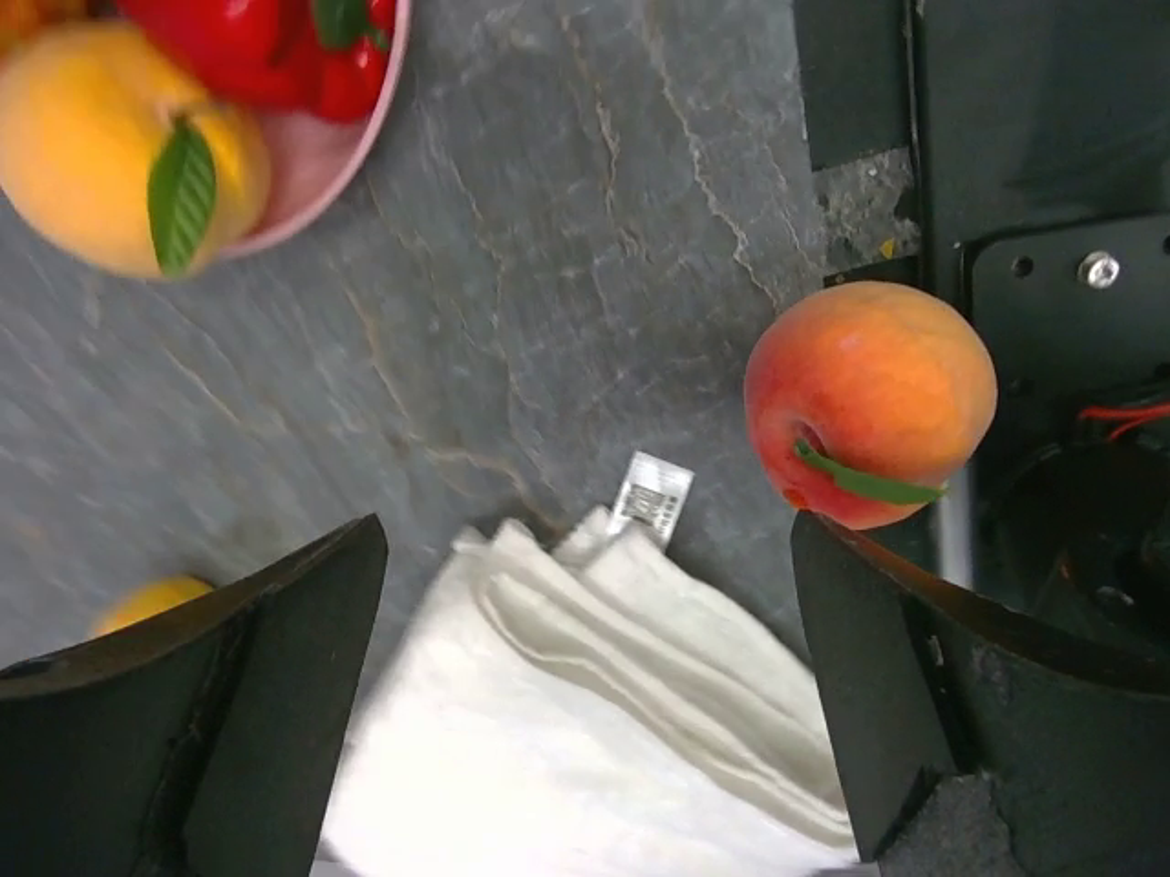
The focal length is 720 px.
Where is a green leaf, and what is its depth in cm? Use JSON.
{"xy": [180, 192], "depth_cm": 21.1}
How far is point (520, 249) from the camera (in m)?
0.27
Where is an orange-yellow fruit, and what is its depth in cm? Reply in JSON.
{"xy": [871, 373], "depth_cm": 19.0}
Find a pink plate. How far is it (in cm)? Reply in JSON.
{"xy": [319, 156], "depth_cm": 25.4}
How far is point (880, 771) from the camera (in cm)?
10.4
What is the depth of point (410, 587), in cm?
35.1
